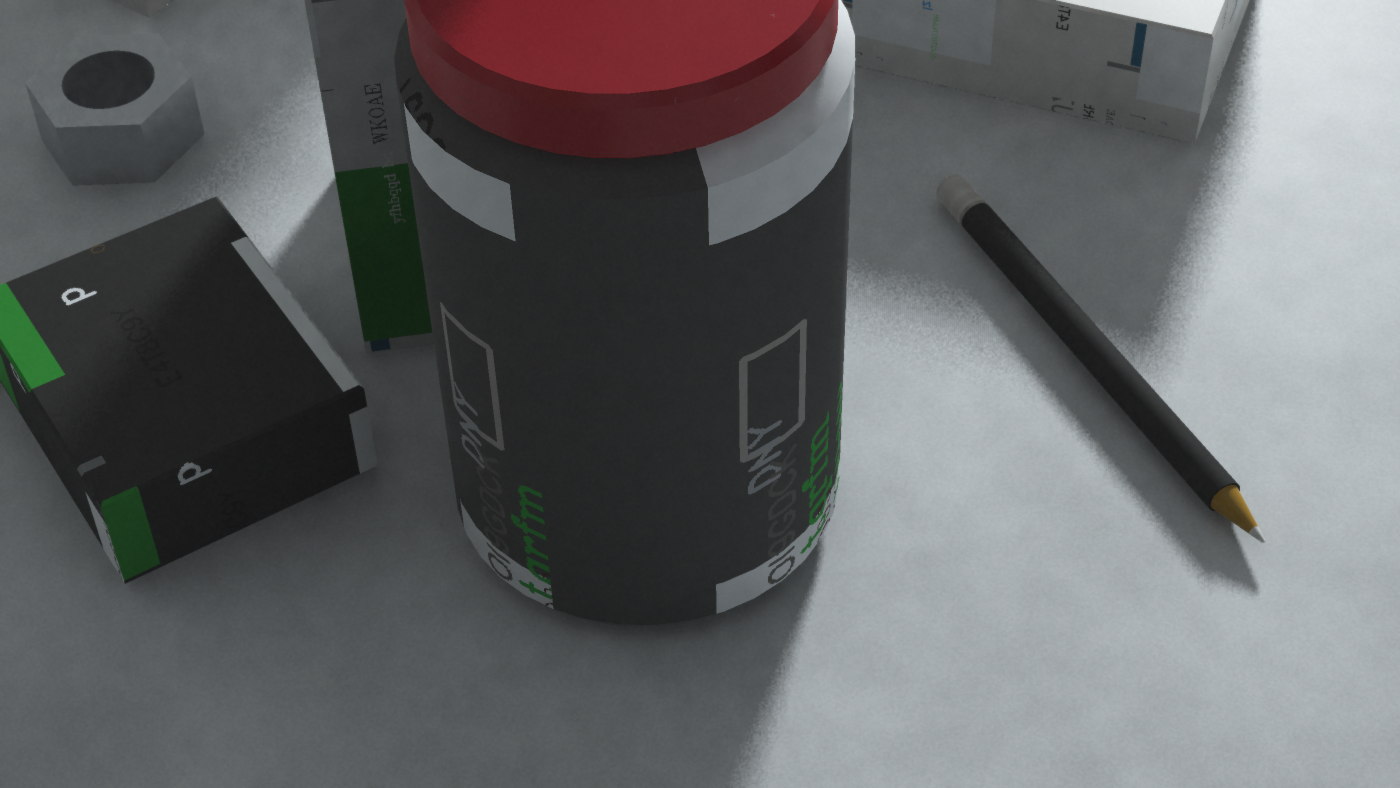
Q1. Let me know the depth of the pen located at (1098, 354). In inches, please.
A1. 22.1 in

Q2. What is the direct line distance between pixel (569, 637) and the pen located at (1098, 354) (inches)?
A2. 5.8 in

Q3. Hey, which is nearer the camera, the box located at (178, 387) or pixel (185, 92)?
A3. the box located at (178, 387)

Q4. In the actual world, pixel (90, 275) is how far from the box located at (178, 387) (inches)?
A4. 1.8 in

Q5. What's the depth of pixel (829, 680) in this frame (inches)?
A5. 20.0 in

Q6. i need the depth for pixel (331, 348)
In inches, please.
A6. 21.3 in

Q7. how much further back is pixel (90, 275) compared to pixel (651, 368)
In inches, please.
A7. 4.2 in

Q8. How far away does pixel (235, 711) sit from the point where this was shot (inches)?
A8. 19.8 in

